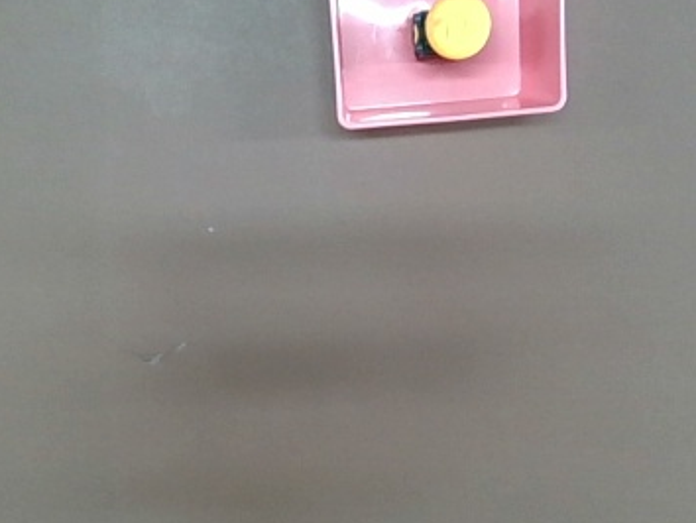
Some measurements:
What is the depth value of the point at 221,111? (in centimetres) Leave out the unit. Answer: 54.3
Camera distance of the point at 441,162? (in centimetres) Leave out the unit. Answer: 56.2
What's the depth to the point at 99,488? (in centimetres) Leave out the unit. Answer: 59.4
Which has more distance from the camera: the point at 612,459 or the point at 236,42? Answer: point at 612,459
distance camera the point at 293,201
(in centimetres) Leave out the unit. Answer: 56.0
